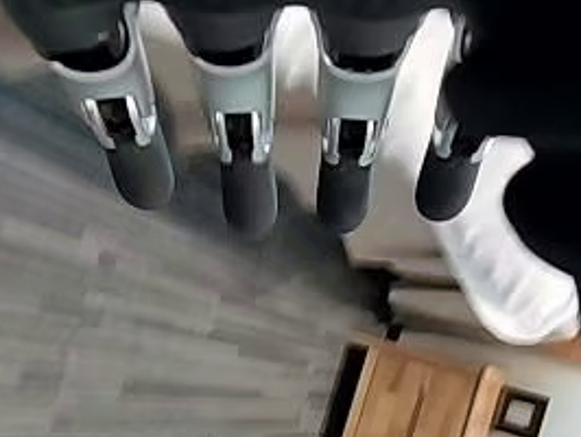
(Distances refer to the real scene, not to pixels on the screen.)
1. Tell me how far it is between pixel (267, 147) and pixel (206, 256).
100 cm
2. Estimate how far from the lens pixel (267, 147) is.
15 cm, roughly.
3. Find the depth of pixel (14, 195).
Close to 83 cm.
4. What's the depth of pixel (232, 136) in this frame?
Pixel (232, 136) sits about 15 cm away.
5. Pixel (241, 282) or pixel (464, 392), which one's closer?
It looks like pixel (241, 282) is nearer.
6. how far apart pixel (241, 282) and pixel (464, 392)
About 68 cm apart.
